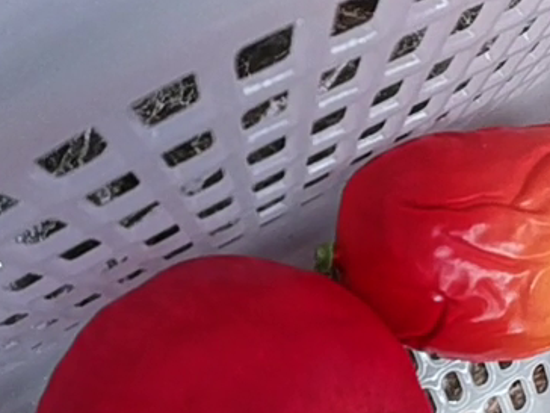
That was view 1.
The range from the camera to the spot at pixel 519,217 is nine centimetres.
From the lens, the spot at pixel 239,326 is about eight centimetres away.
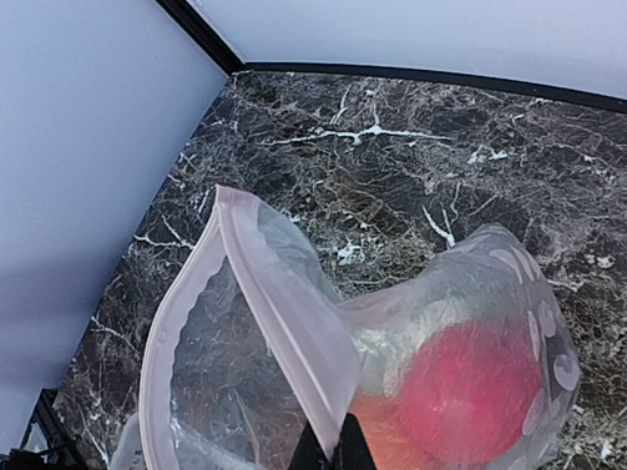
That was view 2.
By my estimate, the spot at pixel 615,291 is thirty centimetres from the camera.
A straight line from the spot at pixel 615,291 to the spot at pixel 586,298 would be three centimetres long.
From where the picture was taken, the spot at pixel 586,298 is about thirty-two centimetres away.
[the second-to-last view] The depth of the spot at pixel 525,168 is ten centimetres.
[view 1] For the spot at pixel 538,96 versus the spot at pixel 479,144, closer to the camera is the spot at pixel 479,144.
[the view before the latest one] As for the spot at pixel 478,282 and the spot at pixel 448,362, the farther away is the spot at pixel 448,362.
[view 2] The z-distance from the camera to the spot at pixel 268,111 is sixty-four centimetres.
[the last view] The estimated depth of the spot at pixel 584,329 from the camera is thirty-one centimetres.
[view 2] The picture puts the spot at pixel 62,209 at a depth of sixty-two centimetres.
